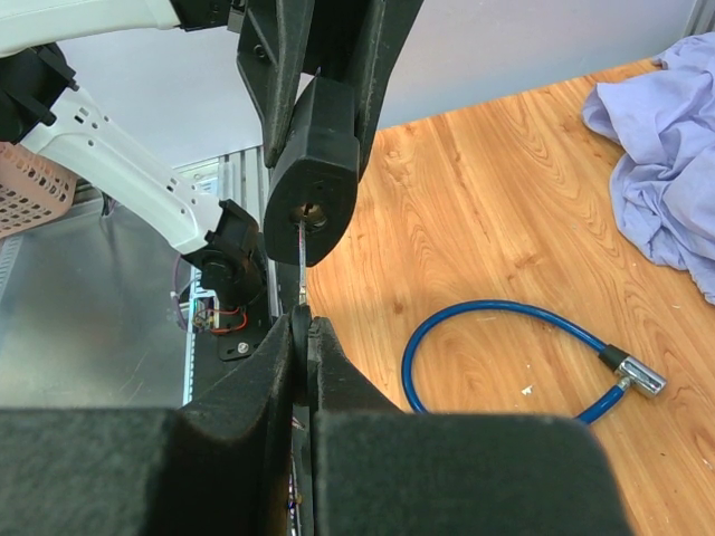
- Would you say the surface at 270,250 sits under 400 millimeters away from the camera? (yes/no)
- Yes
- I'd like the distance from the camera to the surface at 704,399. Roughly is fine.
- Maybe 49 centimeters.
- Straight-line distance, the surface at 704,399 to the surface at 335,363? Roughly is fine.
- Roughly 53 centimeters.
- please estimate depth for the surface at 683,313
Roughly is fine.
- Somewhere near 54 centimeters.
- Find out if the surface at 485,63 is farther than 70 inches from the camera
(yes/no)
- No
